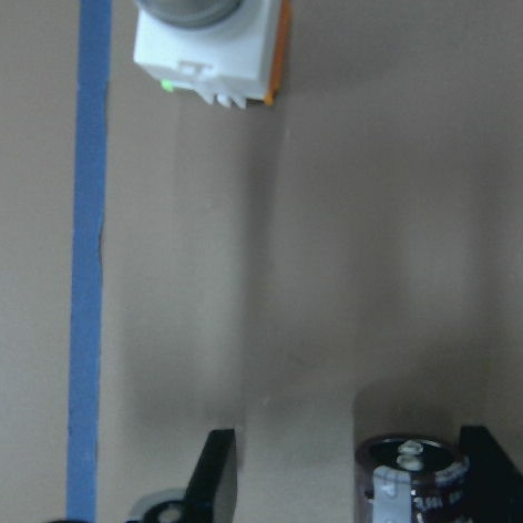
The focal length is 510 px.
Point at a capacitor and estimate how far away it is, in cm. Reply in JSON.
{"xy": [411, 475], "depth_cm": 12.7}
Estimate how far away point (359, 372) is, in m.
0.153
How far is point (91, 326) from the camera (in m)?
0.159
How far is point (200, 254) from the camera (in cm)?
15.5
